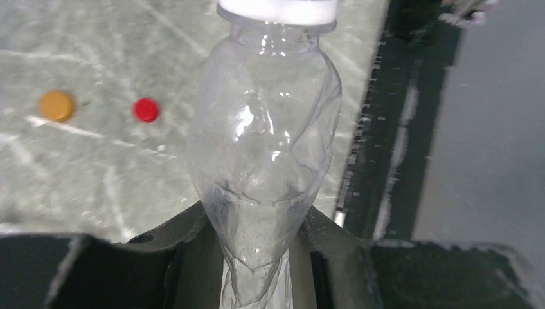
**In the picture, would the red round plastic cap at (x=144, y=109) be moved right or left to get to the orange round plastic cap at (x=55, y=101)?**
left

**Does the red round plastic cap at (x=144, y=109) stay within the width that fits between gripper fingers opened to 5 cm? True or false?**
True

